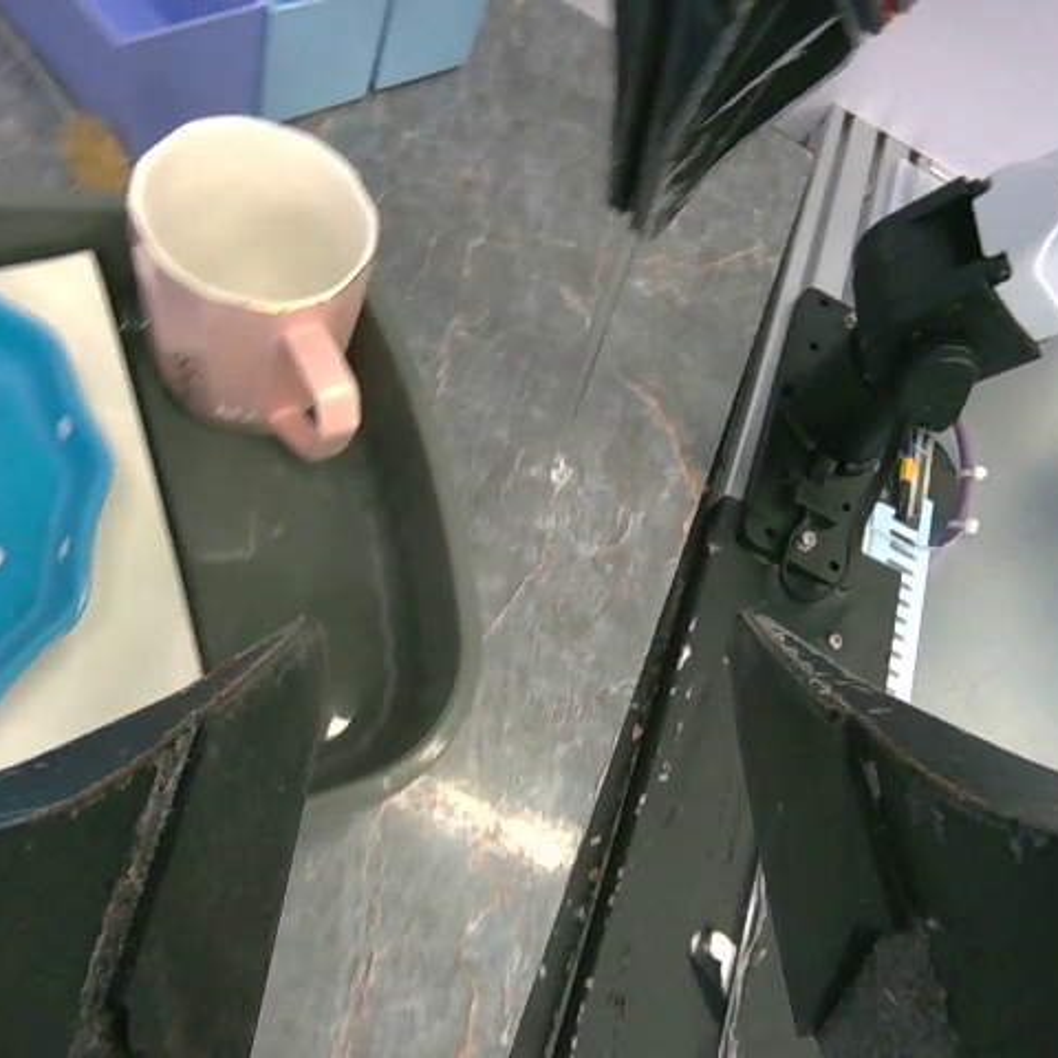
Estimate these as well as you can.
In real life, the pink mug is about 12 cm long.
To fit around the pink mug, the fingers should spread 8 cm.
